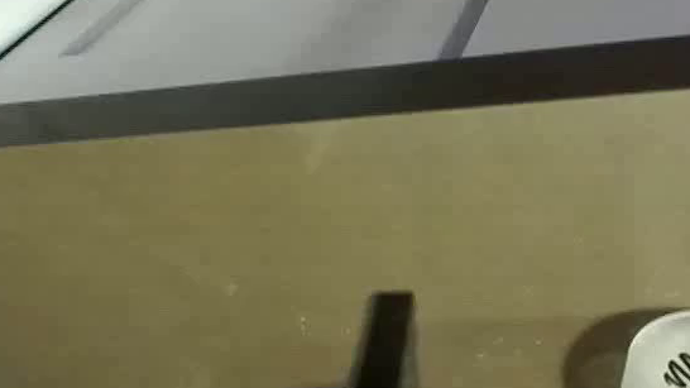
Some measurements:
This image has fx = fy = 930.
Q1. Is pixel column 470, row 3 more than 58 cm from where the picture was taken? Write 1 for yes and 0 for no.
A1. 0

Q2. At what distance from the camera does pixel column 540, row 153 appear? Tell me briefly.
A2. Around 35.2 cm.

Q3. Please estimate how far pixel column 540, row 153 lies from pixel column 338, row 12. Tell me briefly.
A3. approx 17.6 cm

